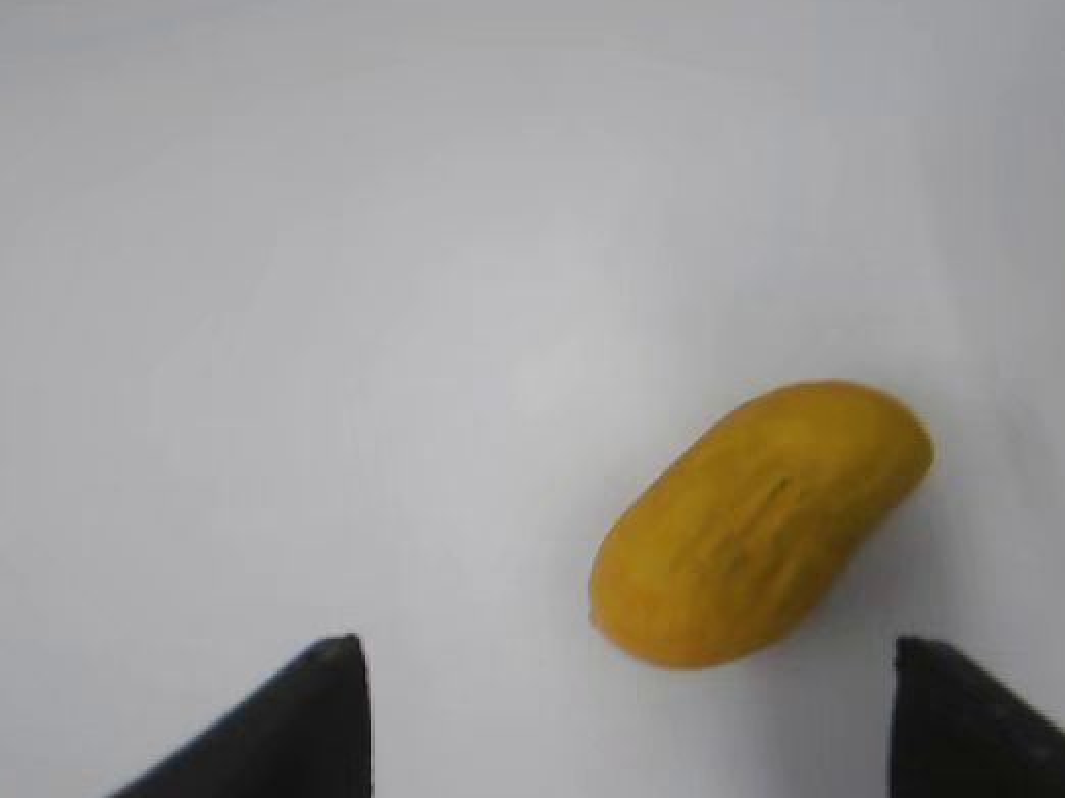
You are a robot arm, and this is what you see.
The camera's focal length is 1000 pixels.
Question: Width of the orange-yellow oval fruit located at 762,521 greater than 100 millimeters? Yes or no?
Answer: No.

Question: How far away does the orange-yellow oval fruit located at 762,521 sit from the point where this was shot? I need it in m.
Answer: About 0.28 meters.

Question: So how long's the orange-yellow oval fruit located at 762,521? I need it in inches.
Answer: About 4 inches.

